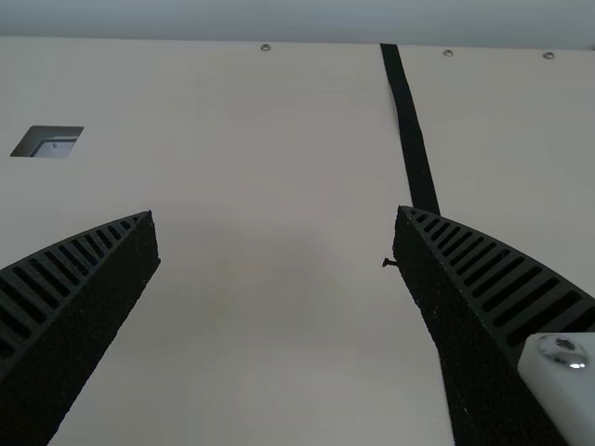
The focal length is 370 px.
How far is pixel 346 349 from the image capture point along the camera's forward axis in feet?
0.866

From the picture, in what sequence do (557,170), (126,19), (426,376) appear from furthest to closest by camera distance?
(126,19)
(557,170)
(426,376)

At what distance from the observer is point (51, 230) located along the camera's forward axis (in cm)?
32.5

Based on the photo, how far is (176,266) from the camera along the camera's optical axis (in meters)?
0.303

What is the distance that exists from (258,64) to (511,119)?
0.324m

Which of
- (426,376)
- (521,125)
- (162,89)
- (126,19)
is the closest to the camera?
(426,376)

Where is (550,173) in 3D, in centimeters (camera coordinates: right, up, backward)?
(26.1, 5.1, -37.4)

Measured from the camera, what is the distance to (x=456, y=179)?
365 mm

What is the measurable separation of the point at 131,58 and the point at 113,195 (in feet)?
0.848

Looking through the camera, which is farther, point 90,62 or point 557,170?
point 90,62

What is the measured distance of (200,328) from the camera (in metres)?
0.272

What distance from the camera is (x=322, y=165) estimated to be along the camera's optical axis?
14.78 inches

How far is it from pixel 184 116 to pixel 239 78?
97 mm

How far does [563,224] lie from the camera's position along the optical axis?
1.099 ft

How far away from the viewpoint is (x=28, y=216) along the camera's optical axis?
13.19 inches

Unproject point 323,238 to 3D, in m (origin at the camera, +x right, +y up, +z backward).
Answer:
(0.022, -0.014, -0.322)

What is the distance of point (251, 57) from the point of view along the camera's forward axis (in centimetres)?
50.2

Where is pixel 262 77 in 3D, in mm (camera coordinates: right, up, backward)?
(-46, 188, -472)

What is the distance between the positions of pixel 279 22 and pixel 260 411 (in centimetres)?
52.6

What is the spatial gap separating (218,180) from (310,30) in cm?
33.3

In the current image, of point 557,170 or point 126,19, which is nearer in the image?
point 557,170

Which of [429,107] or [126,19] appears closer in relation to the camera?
[429,107]

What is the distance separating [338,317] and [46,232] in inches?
10.52
